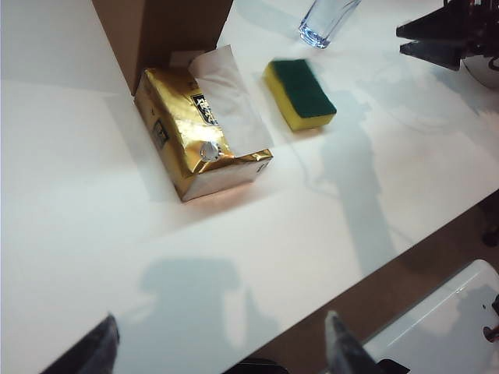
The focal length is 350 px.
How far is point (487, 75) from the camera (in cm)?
81.5
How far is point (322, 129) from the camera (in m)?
0.527
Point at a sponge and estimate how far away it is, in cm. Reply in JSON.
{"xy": [304, 104], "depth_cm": 49.1}
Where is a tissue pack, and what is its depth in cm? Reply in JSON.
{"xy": [201, 165], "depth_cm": 34.3}
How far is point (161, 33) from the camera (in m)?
0.349
